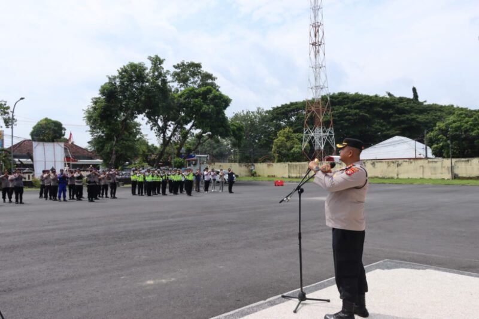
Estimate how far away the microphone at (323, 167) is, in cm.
421.7
